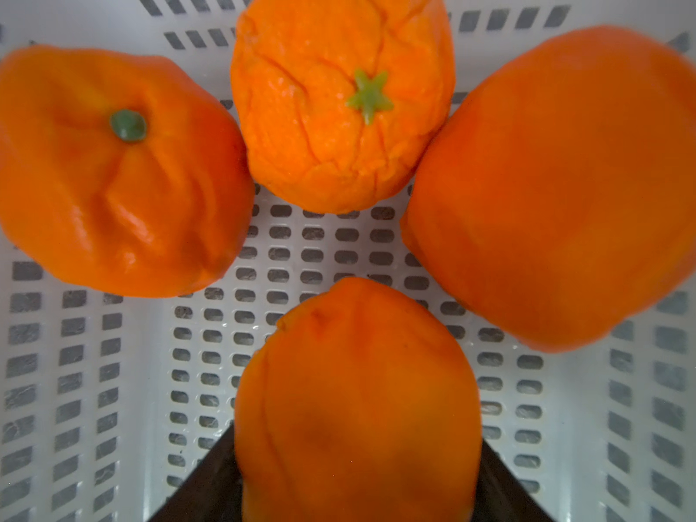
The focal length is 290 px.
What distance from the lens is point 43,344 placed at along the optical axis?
104mm

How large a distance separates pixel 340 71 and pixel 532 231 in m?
0.054

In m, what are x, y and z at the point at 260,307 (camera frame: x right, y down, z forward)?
(-0.042, 0.021, 0.141)

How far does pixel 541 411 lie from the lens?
0.410 feet

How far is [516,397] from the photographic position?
0.413ft

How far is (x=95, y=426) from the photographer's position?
124 millimetres

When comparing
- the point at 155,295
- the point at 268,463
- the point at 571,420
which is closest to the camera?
the point at 268,463

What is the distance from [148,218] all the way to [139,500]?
0.152 m

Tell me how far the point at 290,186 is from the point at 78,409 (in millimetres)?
120

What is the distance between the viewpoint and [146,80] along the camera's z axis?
0.256ft

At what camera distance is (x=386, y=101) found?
6.8cm

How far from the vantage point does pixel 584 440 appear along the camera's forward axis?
0.397ft

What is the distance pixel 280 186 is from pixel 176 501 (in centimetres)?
7.4

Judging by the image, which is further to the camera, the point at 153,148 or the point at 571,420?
the point at 571,420

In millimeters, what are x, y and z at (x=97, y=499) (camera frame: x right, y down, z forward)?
(-107, 95, 126)

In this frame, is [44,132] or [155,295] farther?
[155,295]

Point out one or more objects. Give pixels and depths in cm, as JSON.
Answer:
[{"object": "white perforated basket", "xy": [77, 385], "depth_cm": 11.5}]

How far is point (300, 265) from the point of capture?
0.455ft
